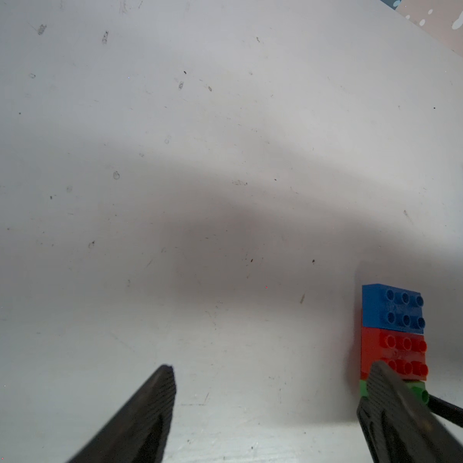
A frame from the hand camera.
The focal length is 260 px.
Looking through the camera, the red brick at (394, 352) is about 20 centimetres away.
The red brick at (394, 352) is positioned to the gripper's right.
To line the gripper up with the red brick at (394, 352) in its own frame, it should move 10 centimetres to the right and 8 centimetres down.
